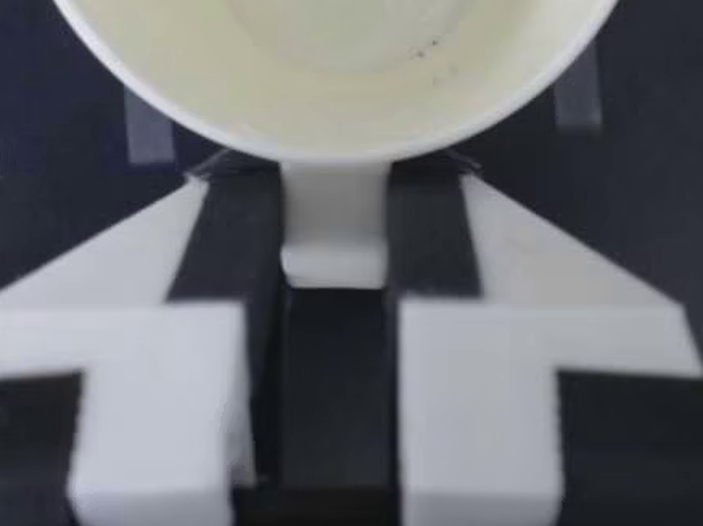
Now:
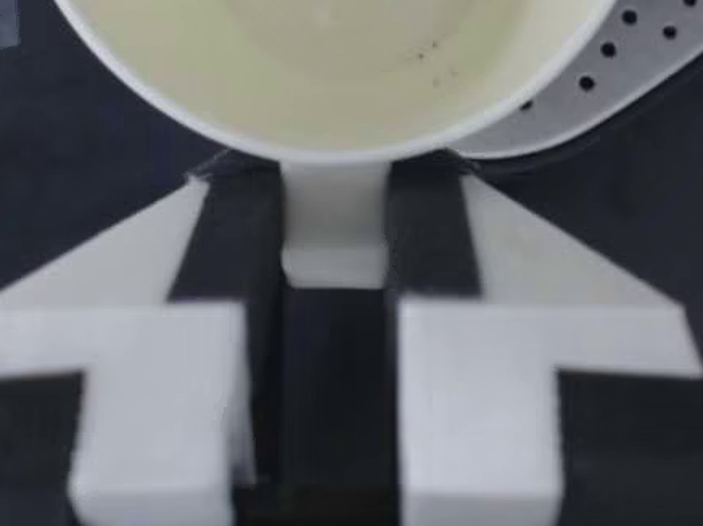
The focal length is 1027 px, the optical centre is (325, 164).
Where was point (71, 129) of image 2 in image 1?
out of view
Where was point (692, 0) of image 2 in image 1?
out of view
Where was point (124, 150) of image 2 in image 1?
out of view
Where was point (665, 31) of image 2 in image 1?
out of view
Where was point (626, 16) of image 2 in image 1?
out of view
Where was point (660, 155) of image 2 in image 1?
out of view
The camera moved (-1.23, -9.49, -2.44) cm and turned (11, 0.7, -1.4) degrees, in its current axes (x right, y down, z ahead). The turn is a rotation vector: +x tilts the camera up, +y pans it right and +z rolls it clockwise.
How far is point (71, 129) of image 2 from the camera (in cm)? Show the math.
Match in image 1: out of view, so can't triangulate
Depth ~ 25.7 cm
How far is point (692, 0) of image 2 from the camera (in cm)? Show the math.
Match in image 1: out of view, so can't triangulate
Depth ~ 22.6 cm
